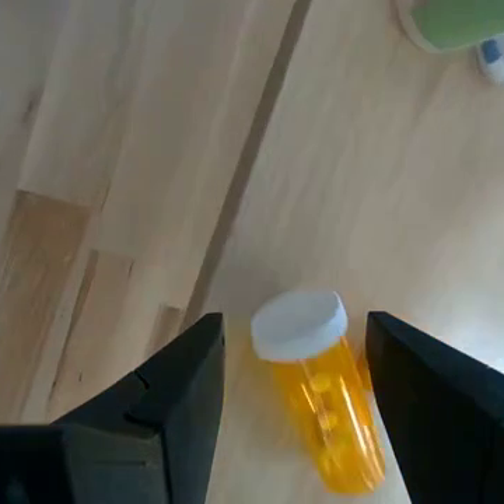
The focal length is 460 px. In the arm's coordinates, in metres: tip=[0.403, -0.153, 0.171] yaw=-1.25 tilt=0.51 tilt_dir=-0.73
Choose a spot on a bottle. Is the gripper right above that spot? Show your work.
Bottle: pixel (448, 25)
Where the gripper would land: (251, 304)
Error right in the picture ≈ 0.055 m
Error up in the picture ≈ 0.082 m
Picture right, in the arm's axes = (cos(yaw), sin(yaw)) = (cos(-1.25), sin(-1.25)) = (0.315, -0.949)
Picture up, in the arm's axes = (-sin(yaw), cos(yaw)) = (0.949, 0.315)
Move = error right × picture right + error up × picture up = 0.055 × (0.315, -0.949) + 0.082 × (0.949, 0.315) = (0.095, -0.026) m
New position = tip + move = (0.403, -0.153) + (0.095, -0.026) = (0.498, -0.179) m
Distance to move = √(0.095² + (-0.026)²) = 0.098 m
Lined up (within 0.02 m)? 0.098 ≥ 0.02, so no
